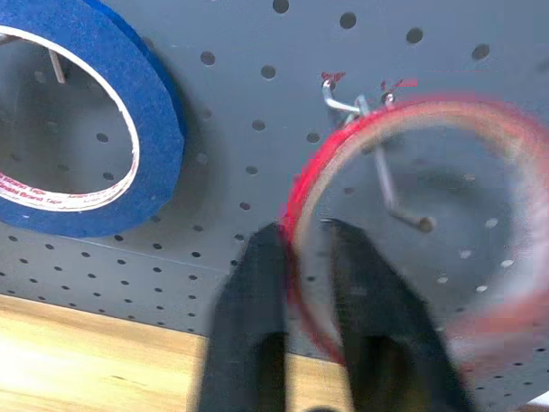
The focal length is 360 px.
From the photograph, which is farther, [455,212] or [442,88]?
[455,212]

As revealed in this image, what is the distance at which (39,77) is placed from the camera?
14.7 centimetres

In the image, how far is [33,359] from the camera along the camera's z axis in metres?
0.25

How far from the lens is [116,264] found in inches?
9.09

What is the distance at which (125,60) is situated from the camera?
0.409 ft

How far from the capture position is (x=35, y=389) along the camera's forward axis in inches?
9.33

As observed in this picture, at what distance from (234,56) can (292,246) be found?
0.08 meters

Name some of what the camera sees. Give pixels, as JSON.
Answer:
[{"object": "hook", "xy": [381, 180]}, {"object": "red tape", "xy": [408, 220]}]

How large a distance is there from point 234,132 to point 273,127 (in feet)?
0.06

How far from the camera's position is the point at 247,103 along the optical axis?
0.489 feet

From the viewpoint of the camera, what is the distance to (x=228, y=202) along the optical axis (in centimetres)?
18.4

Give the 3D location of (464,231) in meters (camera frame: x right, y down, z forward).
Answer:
(0.096, 0.013, 0.180)

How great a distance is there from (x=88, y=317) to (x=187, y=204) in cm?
16.0

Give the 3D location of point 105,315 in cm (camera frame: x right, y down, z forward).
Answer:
(-13.4, 8.7, 27.8)

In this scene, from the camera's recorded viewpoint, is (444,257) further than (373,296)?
Yes

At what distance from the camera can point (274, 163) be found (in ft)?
0.55

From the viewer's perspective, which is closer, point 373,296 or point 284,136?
point 373,296

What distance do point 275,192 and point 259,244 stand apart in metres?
0.09
